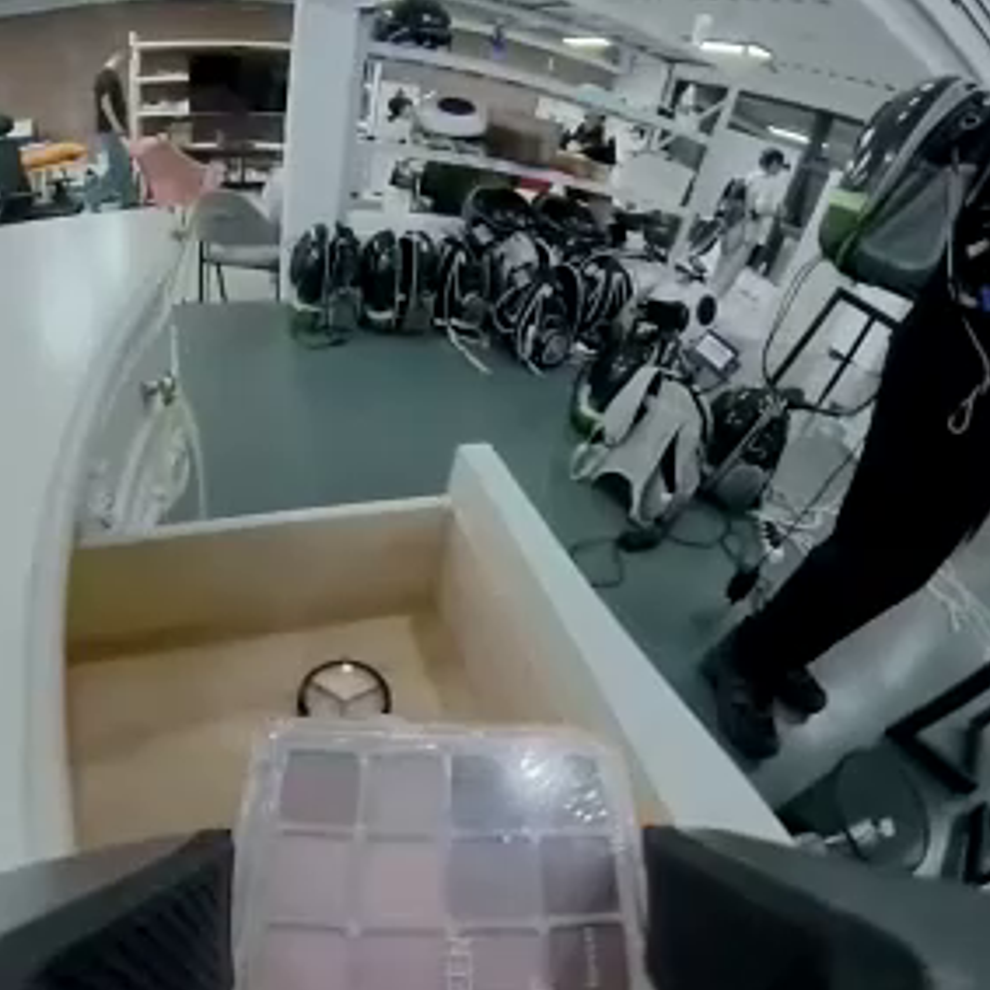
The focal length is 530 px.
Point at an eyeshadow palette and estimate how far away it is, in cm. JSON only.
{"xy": [442, 890], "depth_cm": 8.9}
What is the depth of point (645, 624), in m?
1.308
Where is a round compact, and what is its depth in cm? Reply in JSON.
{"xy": [341, 690], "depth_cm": 27.8}
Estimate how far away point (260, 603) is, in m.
0.299
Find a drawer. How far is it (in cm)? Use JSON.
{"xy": [194, 631], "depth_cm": 29.5}
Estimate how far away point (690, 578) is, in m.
1.457
